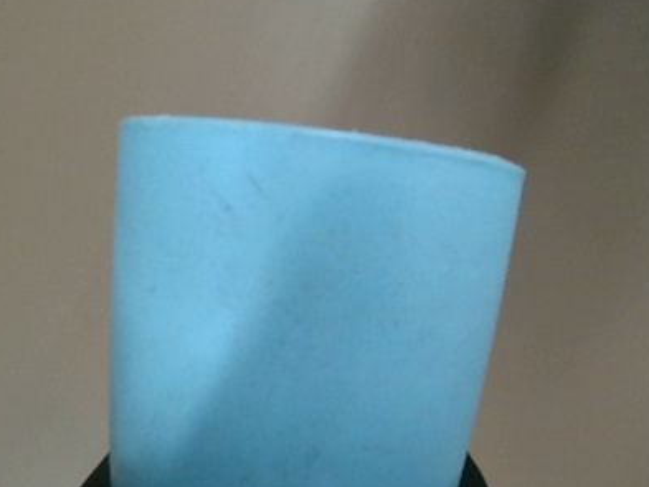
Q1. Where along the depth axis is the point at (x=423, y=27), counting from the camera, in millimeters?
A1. It's roughly 505 millimeters from the lens.

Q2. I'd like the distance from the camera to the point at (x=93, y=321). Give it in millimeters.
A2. Approximately 493 millimeters.

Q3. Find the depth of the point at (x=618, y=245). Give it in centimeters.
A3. Roughly 51.2 centimeters.

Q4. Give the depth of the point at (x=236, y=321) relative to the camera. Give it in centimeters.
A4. It's about 10.9 centimeters away.

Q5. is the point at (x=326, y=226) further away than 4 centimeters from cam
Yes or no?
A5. yes

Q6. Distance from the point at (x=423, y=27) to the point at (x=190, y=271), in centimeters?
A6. Just about 44.4 centimeters.

